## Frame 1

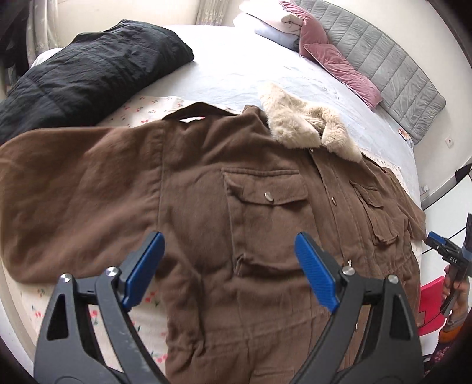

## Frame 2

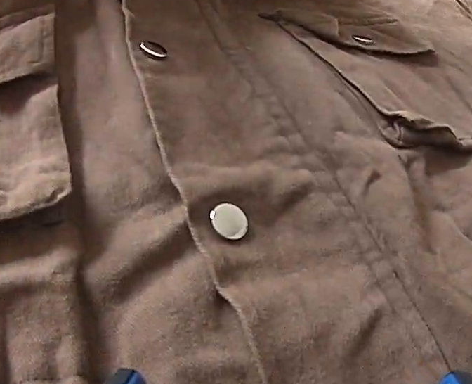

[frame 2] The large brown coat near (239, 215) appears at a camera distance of 177 mm.
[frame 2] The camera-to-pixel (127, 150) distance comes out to 188 mm.
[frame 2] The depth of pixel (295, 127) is 216 mm.
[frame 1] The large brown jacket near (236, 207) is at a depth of 217 mm.
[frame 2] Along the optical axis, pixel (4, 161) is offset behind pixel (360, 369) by 27 mm.
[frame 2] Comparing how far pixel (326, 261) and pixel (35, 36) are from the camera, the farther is pixel (35, 36).
